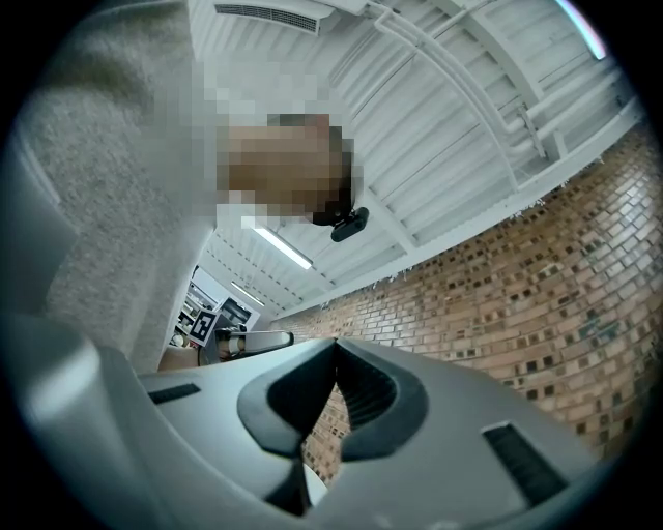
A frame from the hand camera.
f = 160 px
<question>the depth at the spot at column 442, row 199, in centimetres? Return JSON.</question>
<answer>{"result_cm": 123.8}</answer>
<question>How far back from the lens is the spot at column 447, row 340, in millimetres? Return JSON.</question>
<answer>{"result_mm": 719}</answer>
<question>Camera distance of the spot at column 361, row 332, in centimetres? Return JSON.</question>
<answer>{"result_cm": 138.4}</answer>
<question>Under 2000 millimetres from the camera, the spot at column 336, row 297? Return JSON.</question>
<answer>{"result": false}</answer>
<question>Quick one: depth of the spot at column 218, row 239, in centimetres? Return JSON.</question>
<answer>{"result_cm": 356.5}</answer>
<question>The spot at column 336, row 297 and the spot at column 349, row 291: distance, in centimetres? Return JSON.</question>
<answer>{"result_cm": 32.5}</answer>
